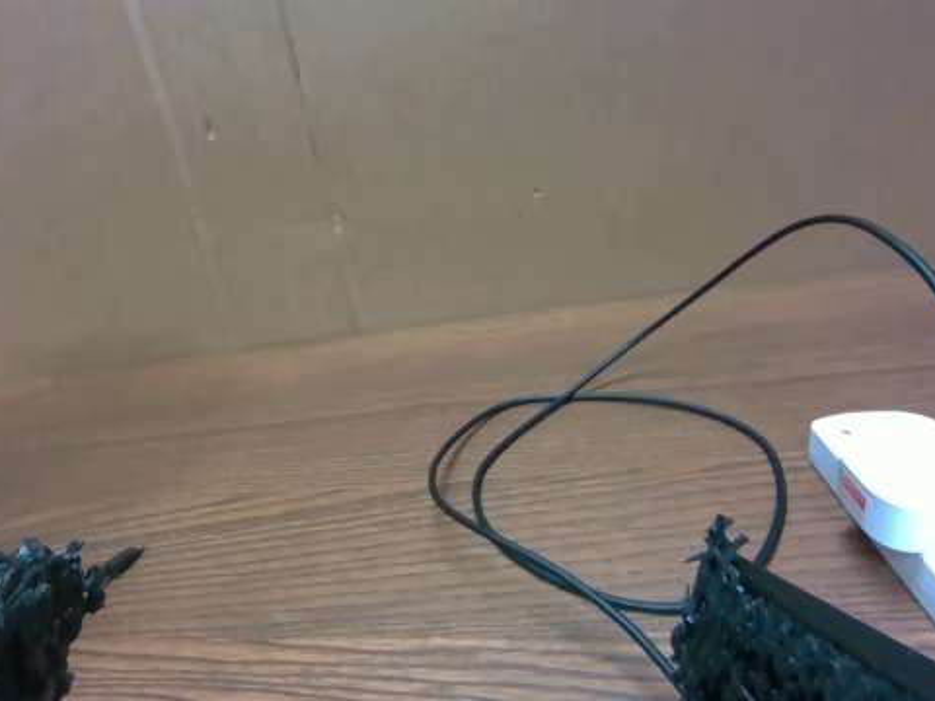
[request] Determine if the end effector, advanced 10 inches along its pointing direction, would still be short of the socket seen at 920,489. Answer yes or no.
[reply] no
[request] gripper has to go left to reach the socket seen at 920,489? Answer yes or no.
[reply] no
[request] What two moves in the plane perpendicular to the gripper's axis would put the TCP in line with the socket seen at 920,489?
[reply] right 8.6 inches, down 3.5 inches
